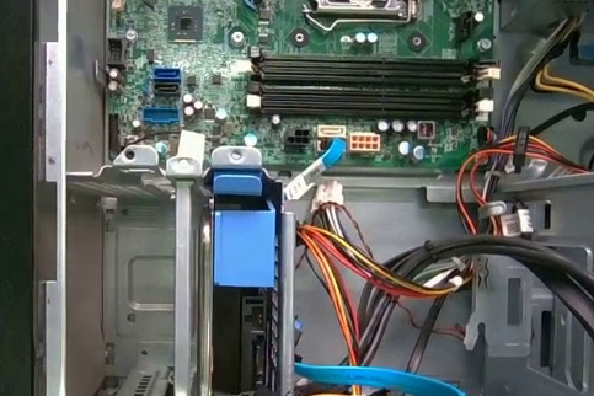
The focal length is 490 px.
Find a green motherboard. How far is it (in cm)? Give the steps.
Location: (278, 43)
Endpoints: (108, 51), (492, 51)
Size in pixels = 492 - 108 = 384 px
Real size ≈ 24.6 cm
Distance = focal length * real size / size in pixels = 490 * 24.6 / 384 = 31.4 cm
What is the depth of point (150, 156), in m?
0.167
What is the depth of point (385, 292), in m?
0.273
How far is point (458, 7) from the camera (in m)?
0.312
